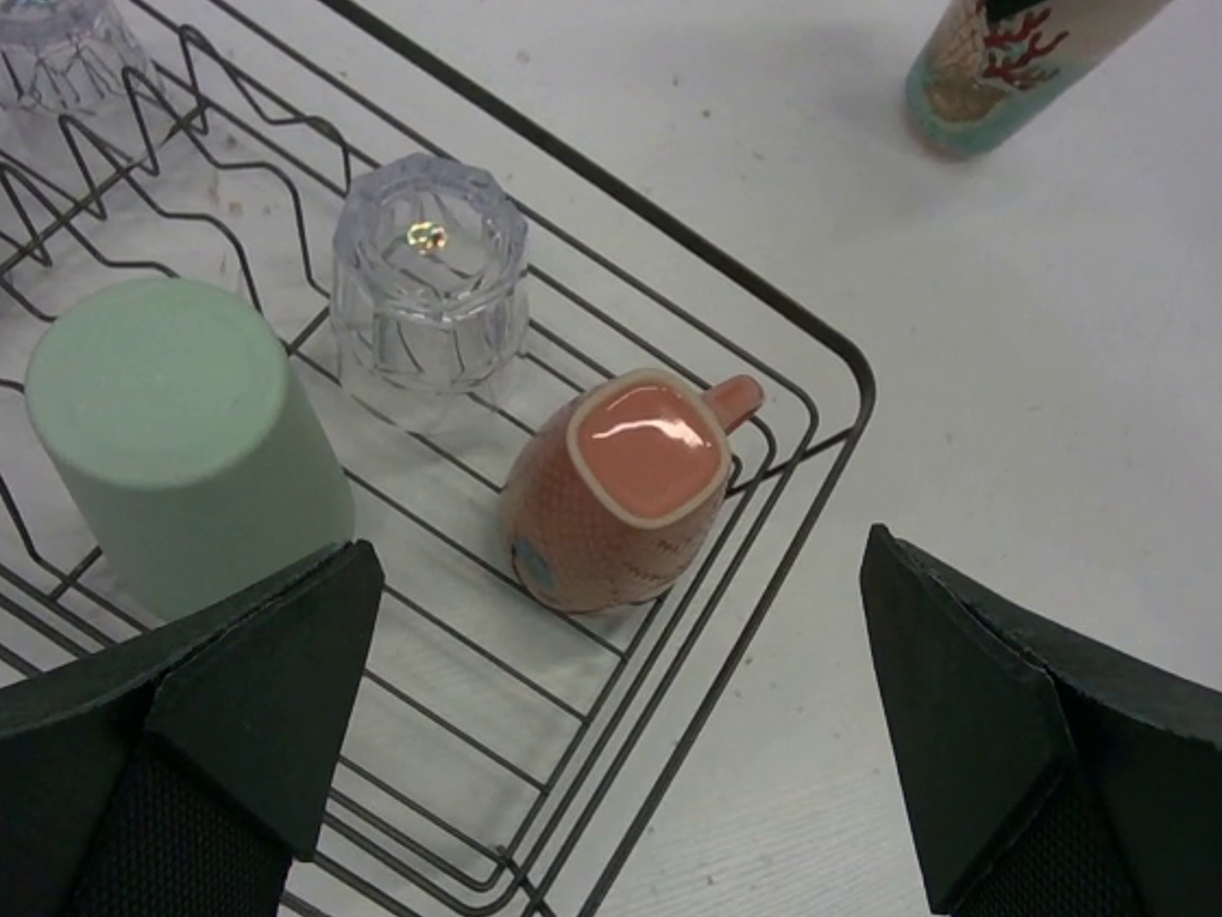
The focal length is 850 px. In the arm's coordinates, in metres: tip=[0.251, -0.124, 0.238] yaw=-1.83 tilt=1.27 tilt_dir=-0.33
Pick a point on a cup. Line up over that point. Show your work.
Cup: pixel (173, 419)
Spot straight below the gripper: (501, 736)
Offset right in the image ≈ -0.098 m
Offset up in the image ≈ 0.057 m
Image right, in the arm's axes = (cos(yaw), sin(yaw)) = (cos(-1.83), sin(-1.83)) = (-0.256, -0.967)
Image up, in the arm's axes = (-sin(yaw), cos(yaw)) = (0.967, -0.256)
Move = offset right × image right + offset up × image up = -0.098 × (-0.256, -0.967) + 0.057 × (0.967, -0.256) = (0.080, 0.080) m
Goal = tip + move = (0.251, -0.124) + (0.080, 0.080) = (0.331, -0.044) m
Length of the move = √(0.080² + 0.080²) = 0.113 m
Already lined up (within 0.02 m)? 0.113 ≥ 0.02, so no
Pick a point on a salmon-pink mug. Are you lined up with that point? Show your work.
Salmon-pink mug: pixel (613, 495)
Spot straight below the gripper: (501, 736)
Offset right in the image ≈ 0.019 m
Offset up in the image ≈ 0.059 m
Image right, in the arm's axes = (cos(yaw), sin(yaw)) = (cos(-1.83), sin(-1.83)) = (-0.256, -0.967)
Image up, in the arm's axes = (-sin(yaw), cos(yaw)) = (0.967, -0.256)
Move = offset right × image right + offset up × image up = 0.019 × (-0.256, -0.967) + 0.059 × (0.967, -0.256) = (0.052, -0.033) m
Goal = tip + move = (0.251, -0.124) + (0.052, -0.033) = (0.303, -0.157) m
Length of the move = √(0.052² + (-0.033)²) = 0.062 m
Lined up (within 0.02 m)? 0.062 ≥ 0.02, so no
